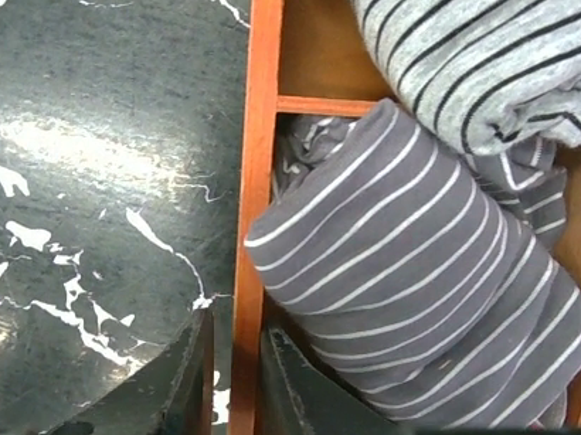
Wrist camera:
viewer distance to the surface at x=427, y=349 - 12.8 cm
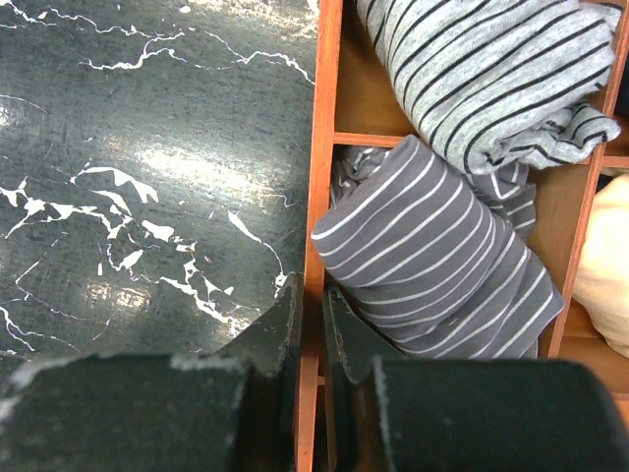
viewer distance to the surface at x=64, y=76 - 16.0 cm
